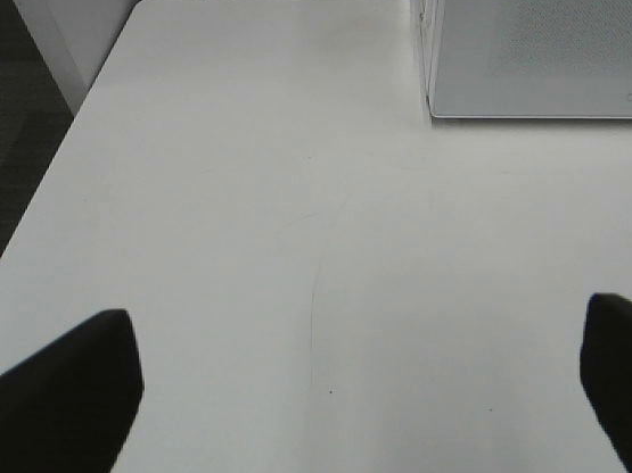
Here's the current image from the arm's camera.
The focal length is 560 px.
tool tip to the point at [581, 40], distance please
41.5 cm

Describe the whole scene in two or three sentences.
A pale, smooth surface fills most of the view, marked by a few small dark specks and a faint curved line. Part of a flat-faced grey object stands at the top right, and a dark area shows beyond the surface at the upper left. Two black gripper fingers reach in from the lower left and right.

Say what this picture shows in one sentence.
A mostly bare, pale surface with part of a grey, straight-edged object at the top right and two dark gripper fingers at the lower edges.

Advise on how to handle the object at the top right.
Get a fuller view of it before trying to move it, since only part of it is visible and its size and weight are unclear.

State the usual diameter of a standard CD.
About 12 centimetres

